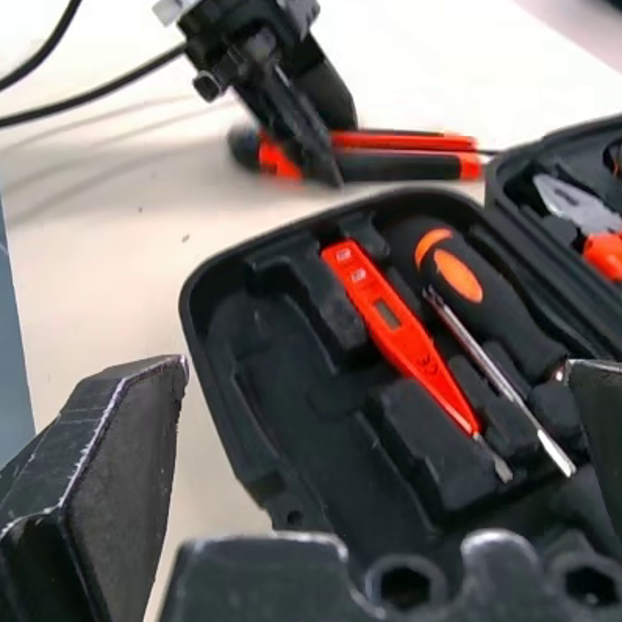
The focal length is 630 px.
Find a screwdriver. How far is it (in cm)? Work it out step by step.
Location: (397, 333)
Endpoints: (405, 374), (437, 350)
Size in the image = √((437 - 405)² + (374 - 350)²) = 40 px
Real size ≈ 1.6 cm
Depth = focal length · real size / size in the image = 630 · 1.6 / 40 = 25.2 cm
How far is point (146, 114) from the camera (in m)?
0.38
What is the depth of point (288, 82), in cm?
30.6
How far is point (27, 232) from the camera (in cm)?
31.4
